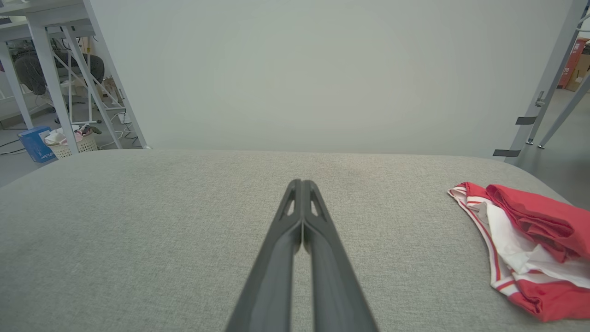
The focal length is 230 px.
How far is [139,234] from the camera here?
29.0cm

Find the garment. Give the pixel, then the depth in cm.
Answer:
[525,249], 22.5 cm

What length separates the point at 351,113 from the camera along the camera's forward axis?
0.627 metres

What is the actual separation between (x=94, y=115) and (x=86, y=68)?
1.258 m

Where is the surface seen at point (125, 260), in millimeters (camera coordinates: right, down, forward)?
(-195, 111, 258)

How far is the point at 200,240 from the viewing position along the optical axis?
276 millimetres

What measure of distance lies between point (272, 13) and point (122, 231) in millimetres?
548

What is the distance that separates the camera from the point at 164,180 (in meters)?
0.399

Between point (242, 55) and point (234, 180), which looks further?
point (242, 55)

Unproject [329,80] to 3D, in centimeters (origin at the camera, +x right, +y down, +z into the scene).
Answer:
(9.7, -22.3, 59.6)

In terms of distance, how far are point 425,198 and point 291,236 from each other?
12.42 inches

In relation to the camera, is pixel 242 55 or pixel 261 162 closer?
pixel 261 162

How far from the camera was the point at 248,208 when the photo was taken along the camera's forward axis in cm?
32.1

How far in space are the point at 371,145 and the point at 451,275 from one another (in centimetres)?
47.9

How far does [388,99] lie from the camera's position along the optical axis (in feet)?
1.930

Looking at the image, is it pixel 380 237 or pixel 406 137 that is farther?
pixel 406 137

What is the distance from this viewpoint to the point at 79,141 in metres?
1.301

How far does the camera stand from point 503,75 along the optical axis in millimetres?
505
